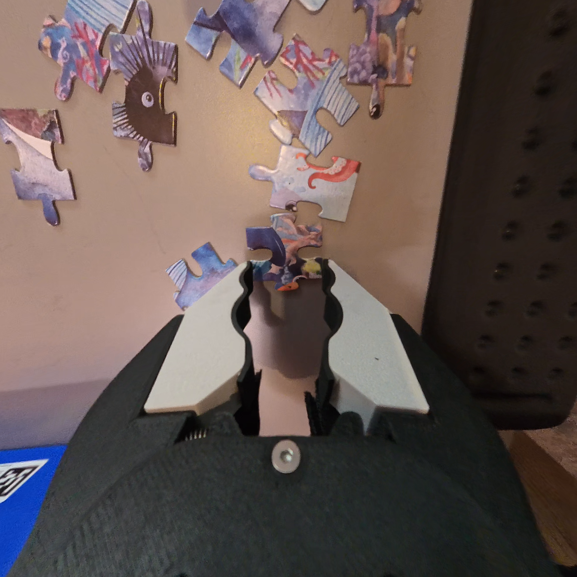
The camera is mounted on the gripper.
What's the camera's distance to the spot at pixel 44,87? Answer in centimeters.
~13.1 cm

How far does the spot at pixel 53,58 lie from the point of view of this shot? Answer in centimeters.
~12.7 cm

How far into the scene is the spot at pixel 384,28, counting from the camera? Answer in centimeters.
~12.1 cm

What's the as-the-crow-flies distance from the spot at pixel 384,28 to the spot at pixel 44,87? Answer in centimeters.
~18.2 cm

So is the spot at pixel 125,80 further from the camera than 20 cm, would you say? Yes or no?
No

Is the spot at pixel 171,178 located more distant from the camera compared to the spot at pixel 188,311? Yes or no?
Yes

